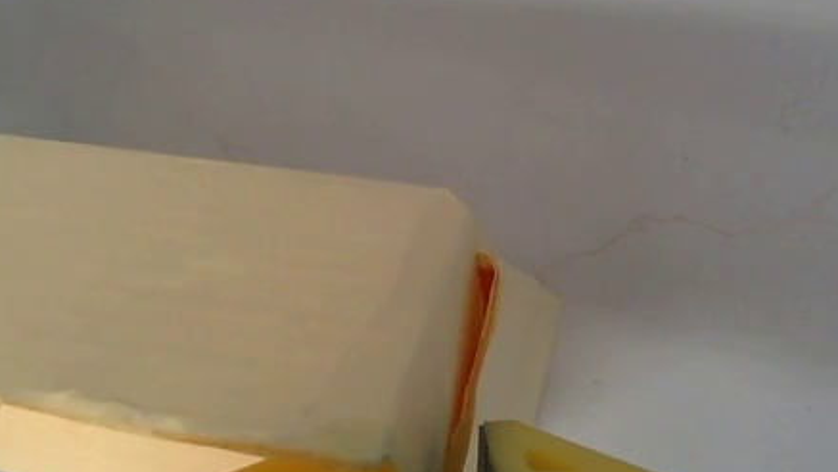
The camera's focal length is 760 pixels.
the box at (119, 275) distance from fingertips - 4.7 centimeters
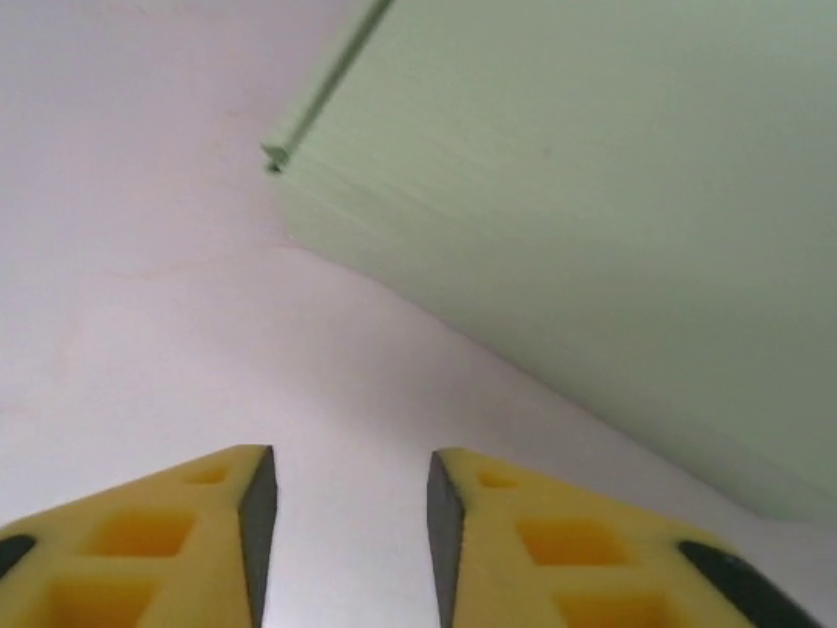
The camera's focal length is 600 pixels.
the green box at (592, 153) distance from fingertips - 8.8 centimeters
